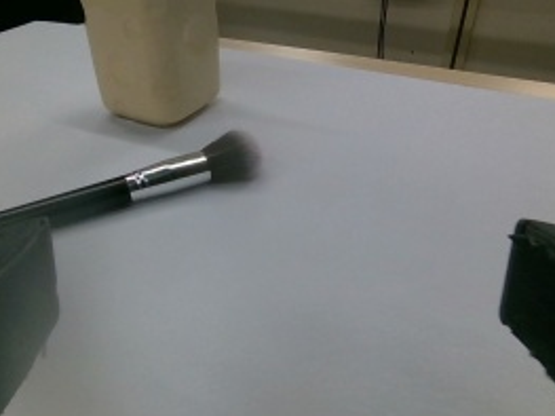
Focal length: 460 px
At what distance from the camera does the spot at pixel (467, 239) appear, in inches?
About 9.8 in.
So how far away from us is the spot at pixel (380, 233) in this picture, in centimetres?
About 25.2 cm.
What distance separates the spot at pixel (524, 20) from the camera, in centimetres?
About 133.4 cm.
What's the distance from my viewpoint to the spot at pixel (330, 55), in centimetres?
About 55.4 cm.
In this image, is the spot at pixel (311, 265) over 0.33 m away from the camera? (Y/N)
N.
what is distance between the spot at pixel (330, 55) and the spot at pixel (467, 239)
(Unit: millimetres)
About 367 mm.
